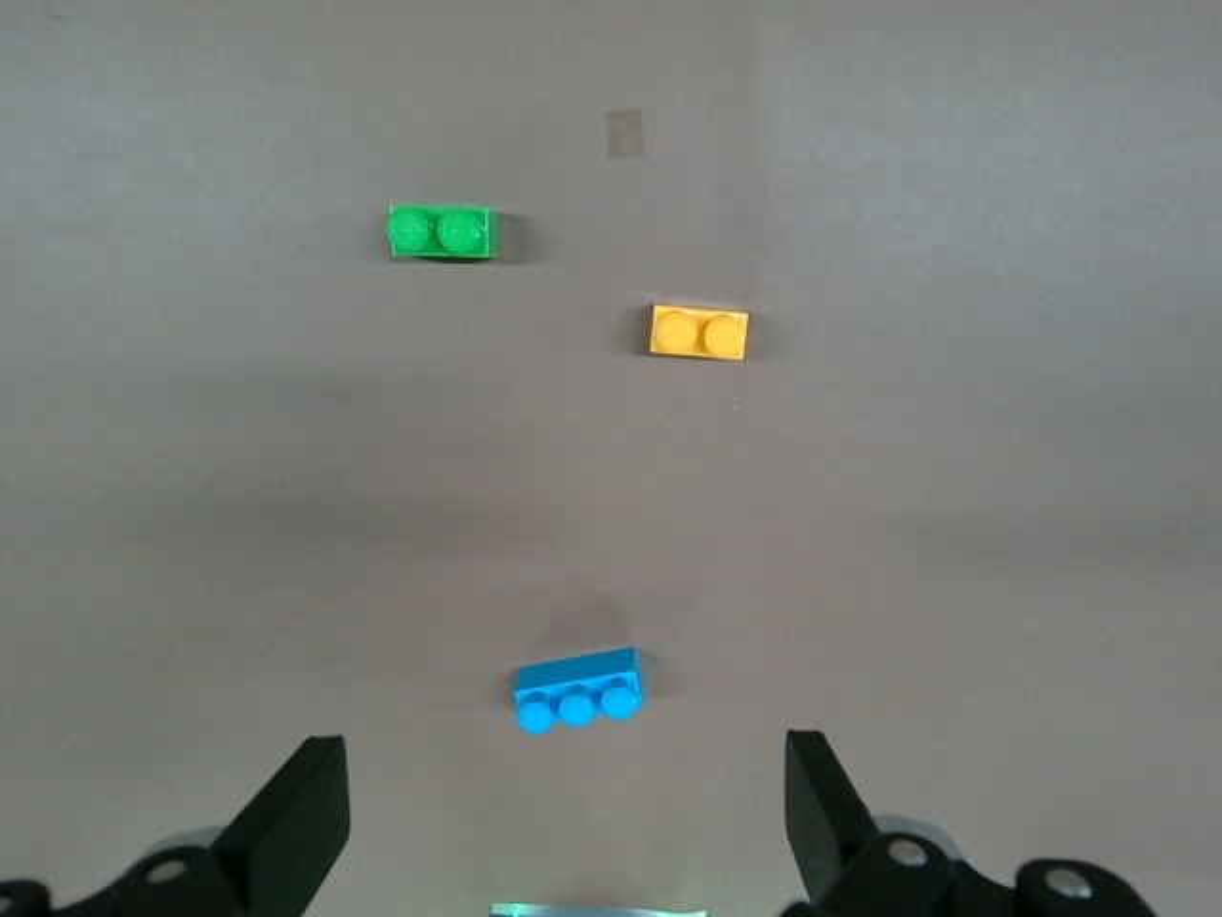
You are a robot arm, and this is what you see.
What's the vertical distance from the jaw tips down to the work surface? Approx. 38.8 centimetres.
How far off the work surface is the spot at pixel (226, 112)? Approx. 0.0 centimetres.
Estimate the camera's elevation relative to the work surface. Approx. 53.1 centimetres.
